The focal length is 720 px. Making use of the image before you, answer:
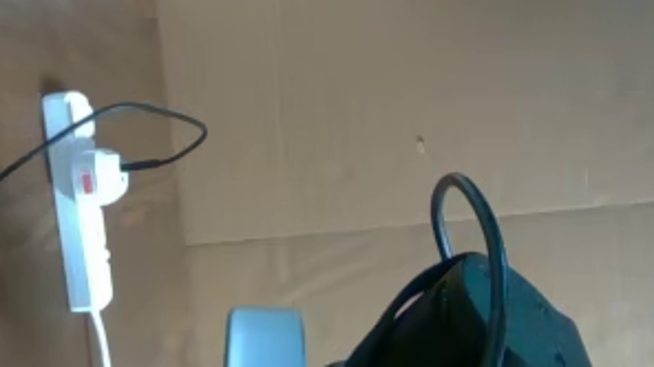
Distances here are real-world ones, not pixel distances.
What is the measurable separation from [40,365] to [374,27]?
67.6cm

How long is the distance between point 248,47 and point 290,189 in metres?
0.220

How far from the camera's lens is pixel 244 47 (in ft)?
3.522

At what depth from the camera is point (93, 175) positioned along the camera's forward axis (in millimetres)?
627

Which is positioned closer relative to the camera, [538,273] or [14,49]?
[14,49]

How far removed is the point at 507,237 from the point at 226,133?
0.433 m

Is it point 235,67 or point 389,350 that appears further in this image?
point 235,67

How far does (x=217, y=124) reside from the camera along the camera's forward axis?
1.088 metres

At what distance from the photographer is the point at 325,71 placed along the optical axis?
3.490 feet

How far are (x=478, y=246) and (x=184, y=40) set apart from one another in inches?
20.71

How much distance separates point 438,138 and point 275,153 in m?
0.237

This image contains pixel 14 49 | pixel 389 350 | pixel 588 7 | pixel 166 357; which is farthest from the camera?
pixel 588 7

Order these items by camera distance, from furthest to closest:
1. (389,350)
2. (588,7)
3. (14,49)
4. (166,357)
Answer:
(588,7) > (166,357) > (14,49) > (389,350)

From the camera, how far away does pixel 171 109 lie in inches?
42.99

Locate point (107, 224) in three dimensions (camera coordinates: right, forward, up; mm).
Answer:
(-245, 774, -45)

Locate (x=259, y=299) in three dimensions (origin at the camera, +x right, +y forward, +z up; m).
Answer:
(-0.107, 1.106, -0.180)

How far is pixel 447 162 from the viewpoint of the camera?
105.4 centimetres

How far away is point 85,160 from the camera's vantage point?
630mm

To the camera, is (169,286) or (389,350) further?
(169,286)

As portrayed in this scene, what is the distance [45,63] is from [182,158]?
441mm

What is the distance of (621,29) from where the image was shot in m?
1.012

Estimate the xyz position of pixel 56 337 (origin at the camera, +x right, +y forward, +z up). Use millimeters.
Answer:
(-243, 614, -138)

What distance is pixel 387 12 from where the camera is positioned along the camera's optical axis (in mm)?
1046
